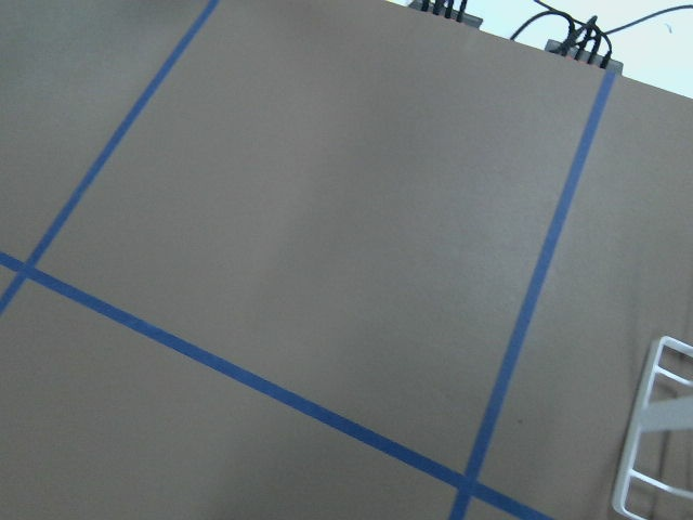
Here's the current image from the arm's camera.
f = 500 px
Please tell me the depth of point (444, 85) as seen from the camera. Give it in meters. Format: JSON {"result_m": 0.481}
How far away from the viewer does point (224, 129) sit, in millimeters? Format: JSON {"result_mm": 470}
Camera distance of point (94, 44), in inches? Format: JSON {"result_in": 20.1}
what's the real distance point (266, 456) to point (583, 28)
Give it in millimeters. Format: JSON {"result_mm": 534}
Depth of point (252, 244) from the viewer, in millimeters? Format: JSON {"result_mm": 427}
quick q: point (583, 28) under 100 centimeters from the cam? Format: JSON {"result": true}
